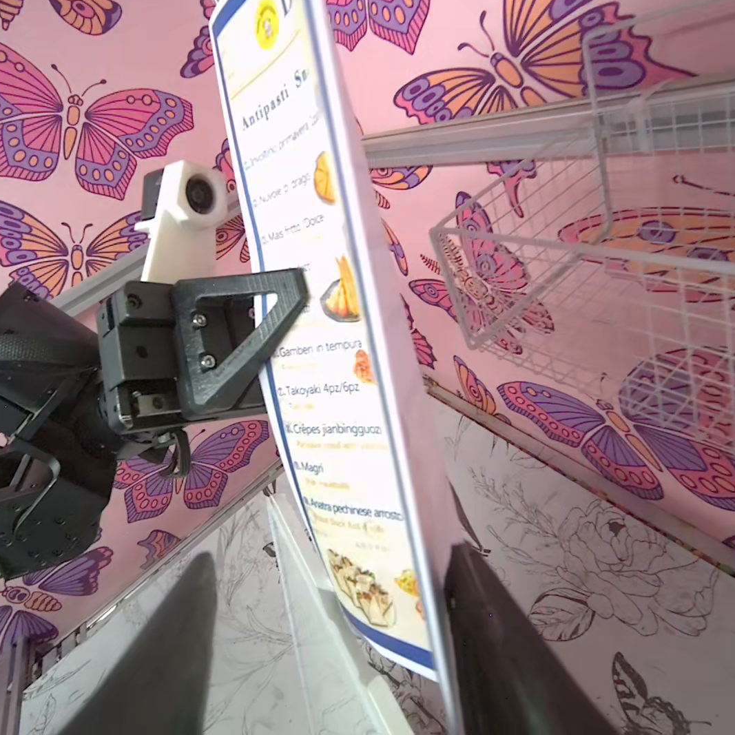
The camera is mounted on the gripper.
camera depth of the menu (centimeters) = 20
